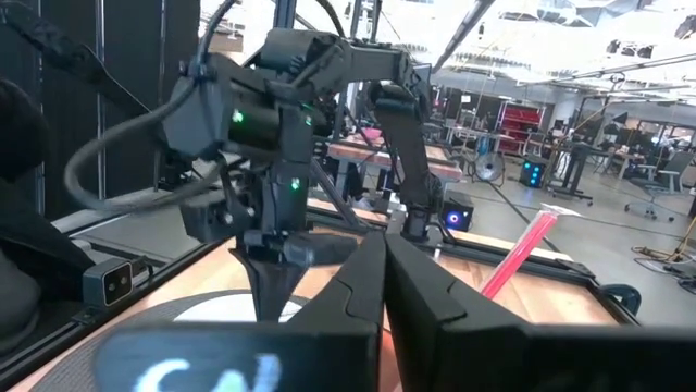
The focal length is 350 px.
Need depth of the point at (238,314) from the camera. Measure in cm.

38.8cm

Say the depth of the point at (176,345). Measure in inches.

1.4in

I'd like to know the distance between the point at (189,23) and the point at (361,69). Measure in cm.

346.0cm

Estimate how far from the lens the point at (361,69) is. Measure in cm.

39.7cm

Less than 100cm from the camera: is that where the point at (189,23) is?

No

